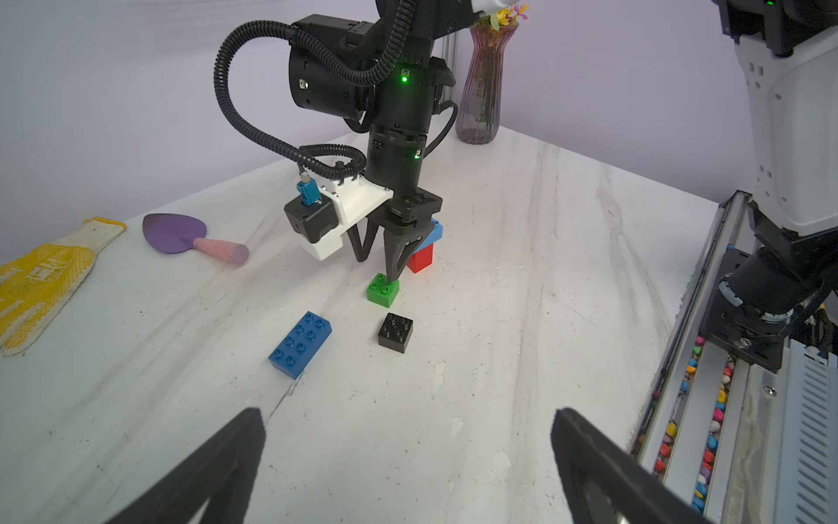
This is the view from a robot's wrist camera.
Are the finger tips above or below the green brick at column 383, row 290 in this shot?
Below.
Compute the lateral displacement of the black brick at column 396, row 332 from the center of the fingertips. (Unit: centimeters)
left by 2.0
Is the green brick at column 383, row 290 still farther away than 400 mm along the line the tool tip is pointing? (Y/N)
N.
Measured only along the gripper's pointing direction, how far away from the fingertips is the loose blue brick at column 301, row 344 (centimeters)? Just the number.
18.6
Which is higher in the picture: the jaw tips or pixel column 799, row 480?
The jaw tips.
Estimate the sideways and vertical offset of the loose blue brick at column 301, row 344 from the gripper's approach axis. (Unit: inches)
left by 4.9 / down by 5.4
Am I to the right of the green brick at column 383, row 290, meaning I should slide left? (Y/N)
Y.
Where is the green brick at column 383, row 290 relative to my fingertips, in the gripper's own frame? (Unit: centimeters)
left by 3.9 / down by 11.7 / forward by 25.7
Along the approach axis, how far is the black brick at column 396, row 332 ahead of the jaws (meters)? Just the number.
0.203
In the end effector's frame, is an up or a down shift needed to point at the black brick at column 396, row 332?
down
